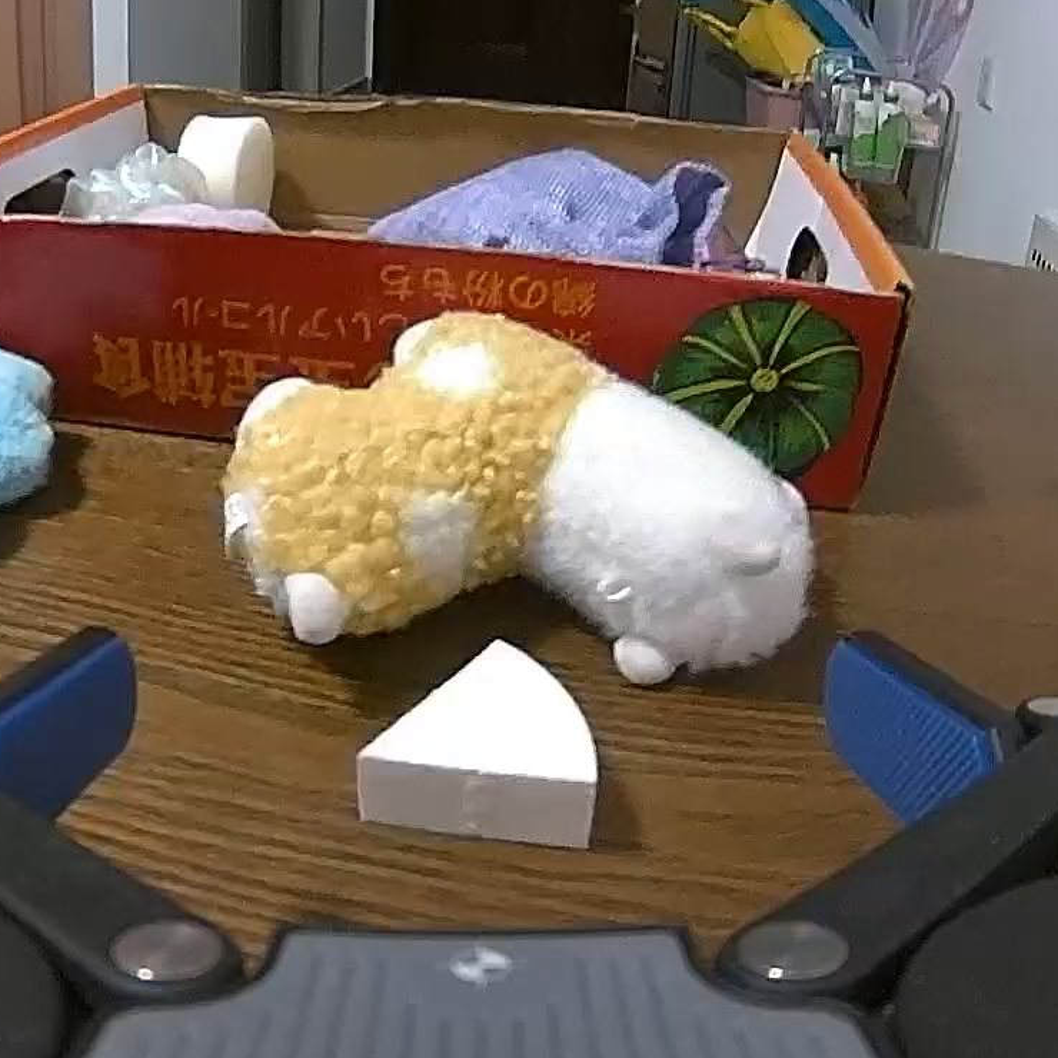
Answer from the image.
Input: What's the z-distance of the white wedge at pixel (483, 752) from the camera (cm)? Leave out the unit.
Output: 19.0
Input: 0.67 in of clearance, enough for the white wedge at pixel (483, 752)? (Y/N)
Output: N
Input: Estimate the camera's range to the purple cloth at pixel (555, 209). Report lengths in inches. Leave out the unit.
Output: 13.4
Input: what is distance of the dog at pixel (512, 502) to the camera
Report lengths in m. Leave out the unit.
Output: 0.243
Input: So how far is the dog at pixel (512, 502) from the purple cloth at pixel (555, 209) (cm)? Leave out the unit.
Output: 13.0
